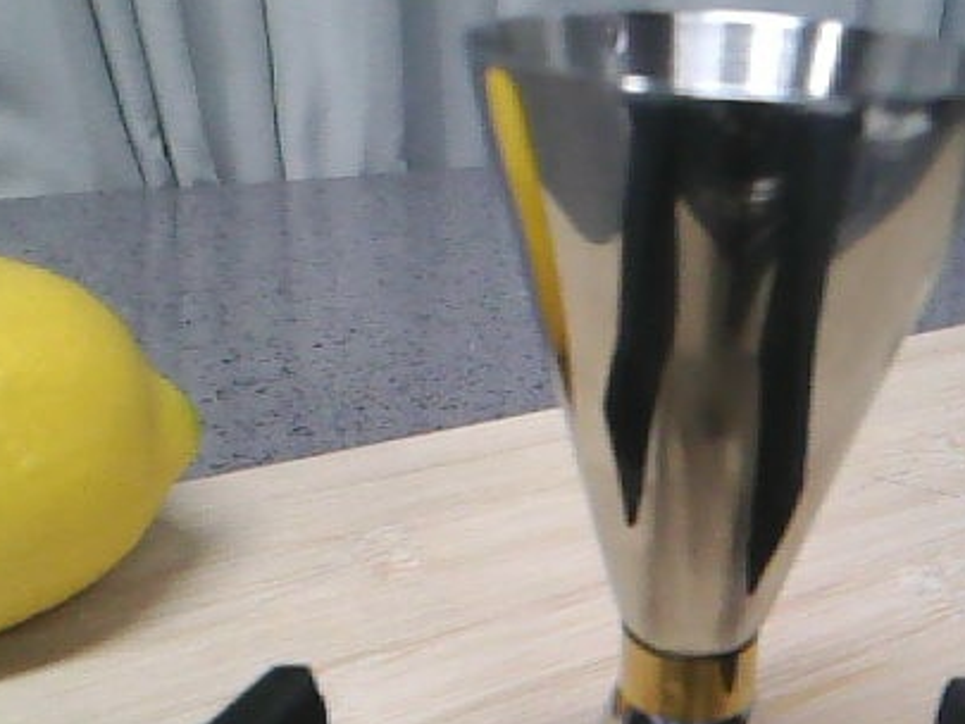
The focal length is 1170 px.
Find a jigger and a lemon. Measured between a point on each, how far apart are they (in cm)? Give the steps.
Jigger: at (739, 186), depth ≈ 8.3 cm
Lemon: at (34, 444), depth ≈ 18.3 cm
Offset across the image ≈ 10.3 cm
Depth offset = 18.3 − 8.3 = 10.0 cm
Distance = √(offset across the image² + depth offset²) = √(10.3² + 10.0²) = 14.4 cm
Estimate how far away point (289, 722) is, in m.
0.098
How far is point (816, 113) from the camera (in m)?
0.080
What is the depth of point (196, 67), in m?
0.528
